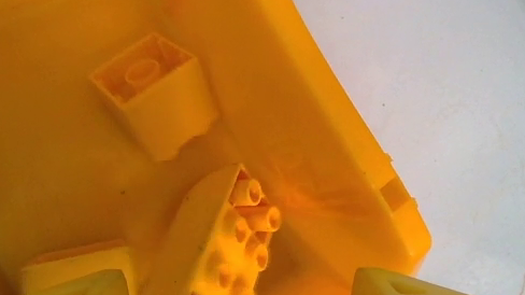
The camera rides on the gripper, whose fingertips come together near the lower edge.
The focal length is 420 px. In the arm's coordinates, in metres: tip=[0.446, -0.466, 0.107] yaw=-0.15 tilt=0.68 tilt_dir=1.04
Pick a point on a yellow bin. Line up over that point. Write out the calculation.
Yellow bin: at (243, 5)
Where the gripper would land: (205, 270)
Offset right in the image ~ 0.005 m
Offset up in the image ~ 0.074 m
Image right, in the arm's axes = (cos(yaw), sin(yaw)) = (cos(-0.15), sin(-0.15)) = (0.989, -0.149)
Image up, in the arm's axes = (-sin(yaw), cos(yaw)) = (0.149, 0.989)
Move = offset right * image right + offset up * image up = 0.005 * (0.989, -0.149) + 0.074 * (0.149, 0.989) = (0.016, 0.072) m
Goal = tip + move = (0.446, -0.466) + (0.016, 0.072) = (0.462, -0.394) m
Distance to move = sqrt(0.016**2 + 0.072**2) = 0.074 m
Lined up before the move (within 0.02 m)? 0.074 >= 0.02, so no
